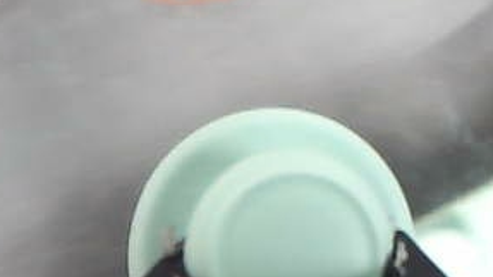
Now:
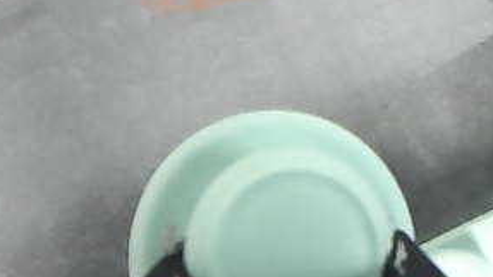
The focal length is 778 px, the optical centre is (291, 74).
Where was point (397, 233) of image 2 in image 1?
on the gripper
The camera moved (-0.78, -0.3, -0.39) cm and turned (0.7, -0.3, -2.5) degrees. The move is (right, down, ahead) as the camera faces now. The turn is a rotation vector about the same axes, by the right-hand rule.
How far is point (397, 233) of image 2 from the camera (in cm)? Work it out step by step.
In image 1: it moves with the camera, so can't triangulate
Depth by eye: about 11.7 cm
